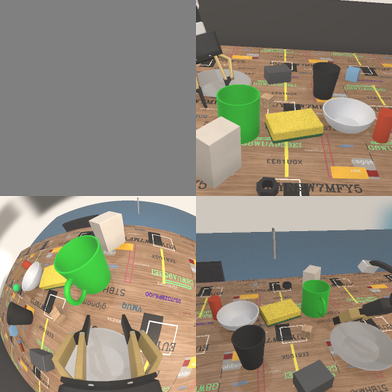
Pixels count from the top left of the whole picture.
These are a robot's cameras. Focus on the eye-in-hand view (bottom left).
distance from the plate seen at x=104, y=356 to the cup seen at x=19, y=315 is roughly 25.3 cm
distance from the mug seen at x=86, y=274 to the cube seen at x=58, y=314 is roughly 11.4 cm
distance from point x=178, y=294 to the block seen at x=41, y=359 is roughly 34.8 cm
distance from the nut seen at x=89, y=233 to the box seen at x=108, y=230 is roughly 13.8 cm
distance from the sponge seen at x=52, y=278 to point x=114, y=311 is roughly 18.3 cm
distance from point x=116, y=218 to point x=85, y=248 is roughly 9.9 cm
